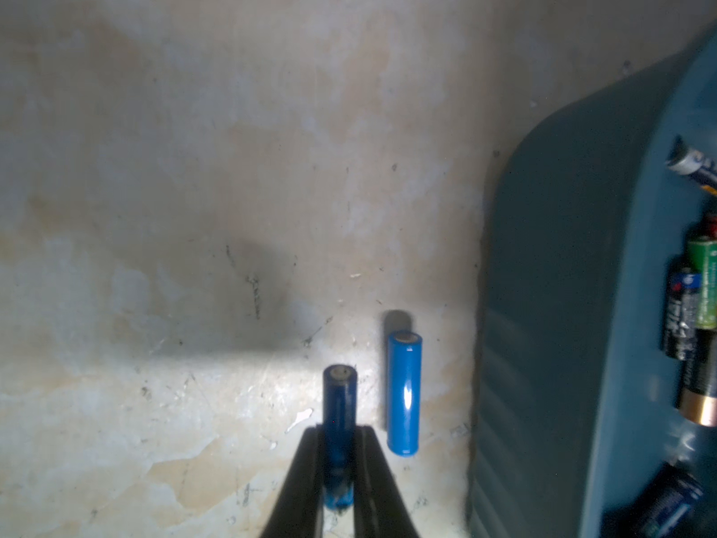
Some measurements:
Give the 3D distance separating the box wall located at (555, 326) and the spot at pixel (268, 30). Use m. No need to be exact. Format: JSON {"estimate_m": 0.13}
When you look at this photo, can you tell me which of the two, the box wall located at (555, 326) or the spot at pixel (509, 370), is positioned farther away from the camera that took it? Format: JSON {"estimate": "spot at pixel (509, 370)"}
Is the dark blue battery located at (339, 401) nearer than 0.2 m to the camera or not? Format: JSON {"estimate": true}
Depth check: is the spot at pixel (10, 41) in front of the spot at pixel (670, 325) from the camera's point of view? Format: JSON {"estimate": true}
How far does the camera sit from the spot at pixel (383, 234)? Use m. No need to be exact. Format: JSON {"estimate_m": 0.12}
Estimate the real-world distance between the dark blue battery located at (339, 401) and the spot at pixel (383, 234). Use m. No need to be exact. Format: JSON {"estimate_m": 0.06}
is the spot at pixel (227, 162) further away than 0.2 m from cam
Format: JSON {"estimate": false}
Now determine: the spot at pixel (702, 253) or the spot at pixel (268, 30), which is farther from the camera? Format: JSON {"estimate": "spot at pixel (702, 253)"}
